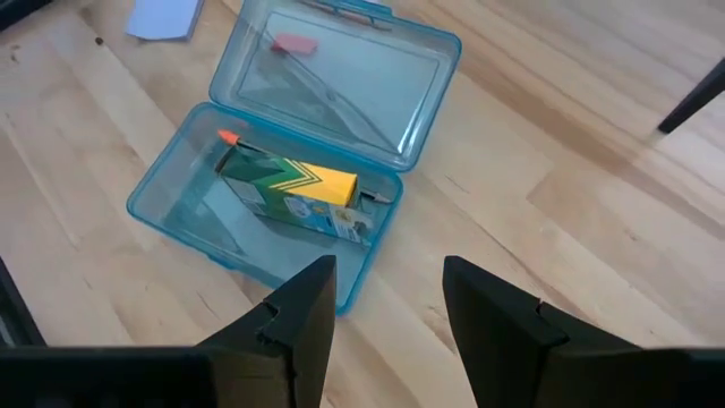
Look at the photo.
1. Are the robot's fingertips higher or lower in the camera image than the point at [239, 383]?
higher
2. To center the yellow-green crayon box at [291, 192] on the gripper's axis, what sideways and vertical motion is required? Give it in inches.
2.3 in left and 1.0 in down
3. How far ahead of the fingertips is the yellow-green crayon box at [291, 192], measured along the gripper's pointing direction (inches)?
5.9 in
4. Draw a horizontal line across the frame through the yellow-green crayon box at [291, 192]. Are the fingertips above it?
no
